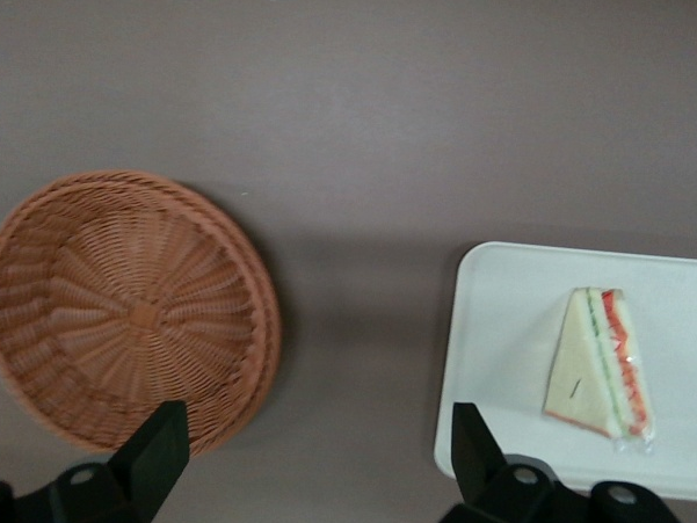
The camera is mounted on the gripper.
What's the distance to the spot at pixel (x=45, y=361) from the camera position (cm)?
Looks like 47.1cm.

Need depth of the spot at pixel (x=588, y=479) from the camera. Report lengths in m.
Close to 0.493m.

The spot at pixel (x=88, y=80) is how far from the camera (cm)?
That's 44.2cm.

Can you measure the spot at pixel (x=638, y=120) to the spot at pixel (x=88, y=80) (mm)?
It's about 532mm.

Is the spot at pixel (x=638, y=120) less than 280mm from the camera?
no

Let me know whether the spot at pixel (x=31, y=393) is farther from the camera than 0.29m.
yes

